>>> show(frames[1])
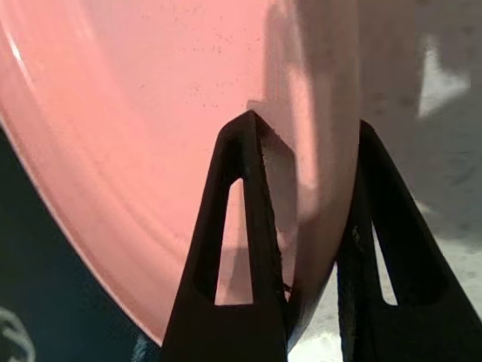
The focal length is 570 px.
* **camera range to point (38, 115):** 8.8 inches
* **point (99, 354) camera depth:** 11.5 inches
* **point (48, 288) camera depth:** 12.1 inches
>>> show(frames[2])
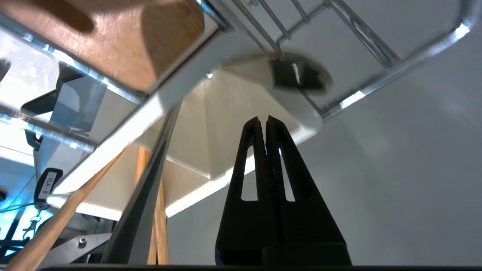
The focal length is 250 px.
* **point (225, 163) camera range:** 6.5 inches
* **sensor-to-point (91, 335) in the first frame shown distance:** 11.5 inches
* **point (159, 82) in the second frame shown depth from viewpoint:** 4.3 inches
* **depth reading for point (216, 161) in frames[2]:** 6.7 inches
